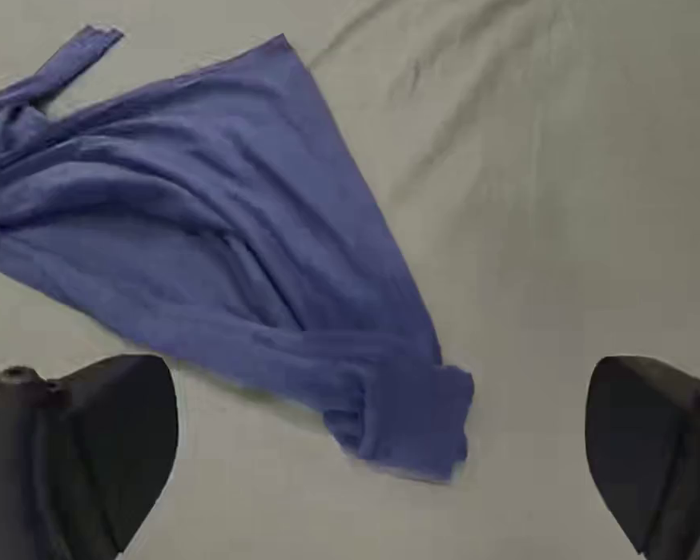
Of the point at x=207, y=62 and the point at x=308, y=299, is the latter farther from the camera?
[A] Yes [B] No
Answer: [B] No
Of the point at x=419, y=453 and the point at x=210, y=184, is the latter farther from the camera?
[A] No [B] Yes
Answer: [B] Yes
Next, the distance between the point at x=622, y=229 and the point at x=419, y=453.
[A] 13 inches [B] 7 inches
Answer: [B] 7 inches
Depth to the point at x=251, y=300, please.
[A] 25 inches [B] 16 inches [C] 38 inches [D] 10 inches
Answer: [D] 10 inches
